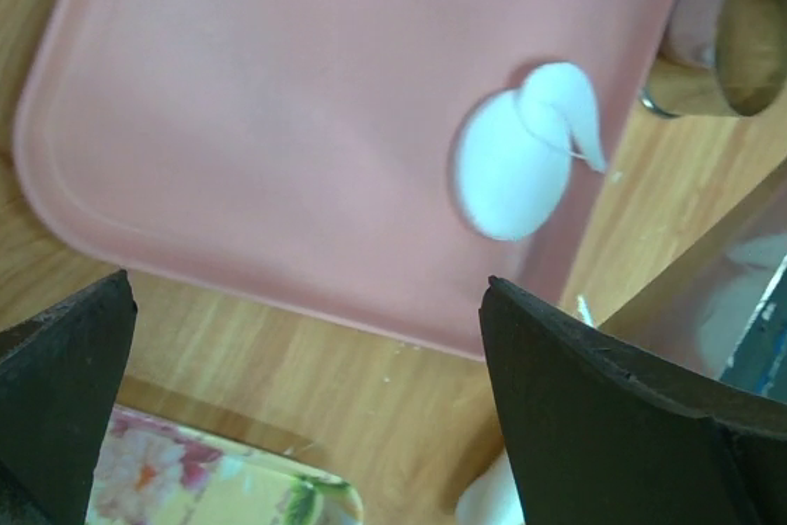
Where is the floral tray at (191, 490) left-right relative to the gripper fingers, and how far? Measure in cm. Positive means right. -4
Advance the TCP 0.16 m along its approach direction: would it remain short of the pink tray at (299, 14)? no
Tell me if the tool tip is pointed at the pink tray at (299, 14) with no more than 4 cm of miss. yes
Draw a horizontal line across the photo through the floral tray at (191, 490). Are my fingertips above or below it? above
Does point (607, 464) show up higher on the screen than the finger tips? no
